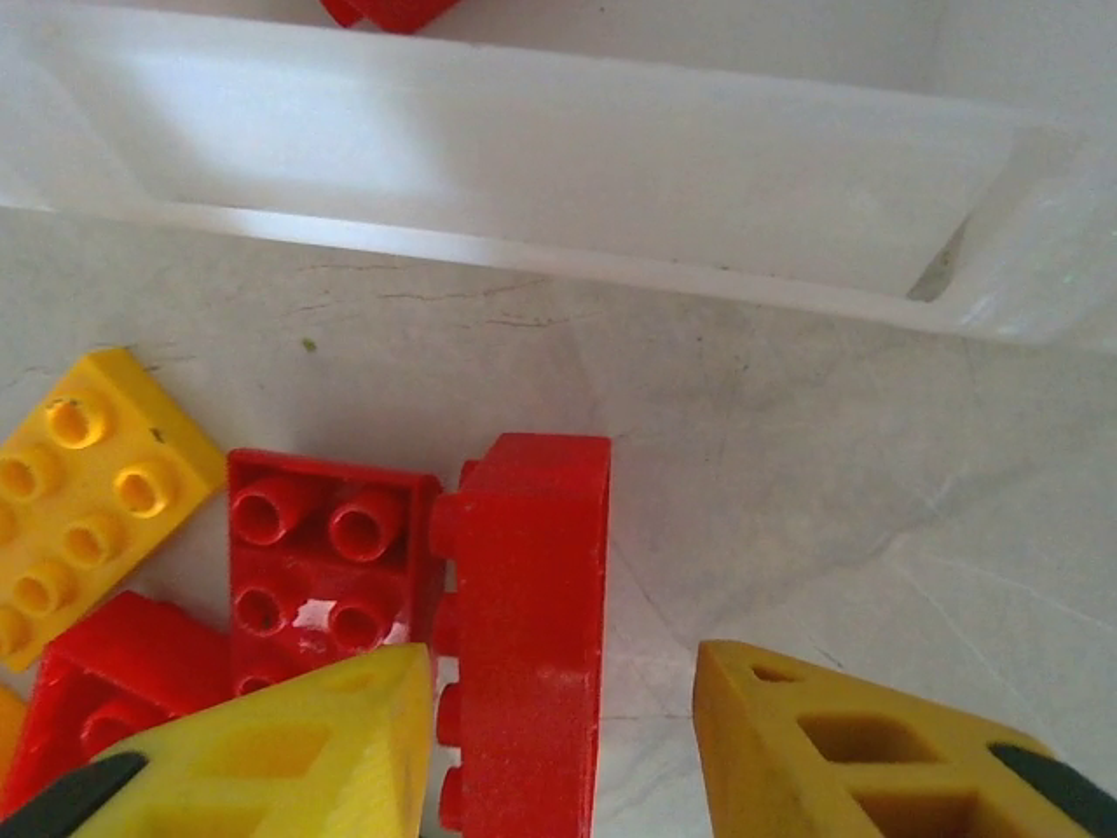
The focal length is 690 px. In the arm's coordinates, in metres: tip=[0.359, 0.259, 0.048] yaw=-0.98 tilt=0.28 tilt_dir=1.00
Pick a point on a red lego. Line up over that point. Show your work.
Red lego: at (520, 528)
Spot straight below the gripper: (561, 679)
Error right in the picture ≈ -0.006 m
Error up in the picture ≈ 0.022 m
Picture right, in the arm's axes = (cos(yaw), sin(yaw)) = (cos(-0.98), sin(-0.98)) = (0.557, -0.830)
Picture up, in the arm's axes = (-sin(yaw), cos(yaw)) = (0.830, 0.557)
Move = error right · picture right + error up · picture up = -0.006 · (0.557, -0.830) + 0.022 · (0.830, 0.557) = (0.015, 0.017) m
Target = tip + move = (0.359, 0.259) + (0.015, 0.017) = (0.374, 0.276) m
Length of the move = √(0.015² + 0.017²) = 0.023 m
Lined up before the move (within 0.02 m)? 0.023 ≥ 0.02, so no
